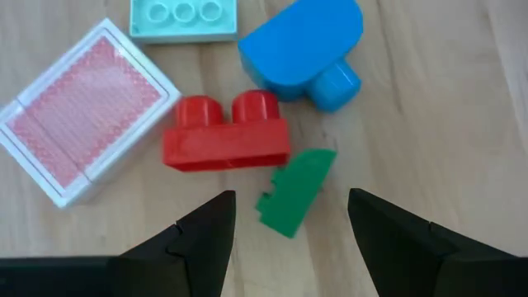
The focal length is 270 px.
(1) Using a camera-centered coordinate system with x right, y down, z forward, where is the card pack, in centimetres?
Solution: (-10.2, -2.4, 14.8)
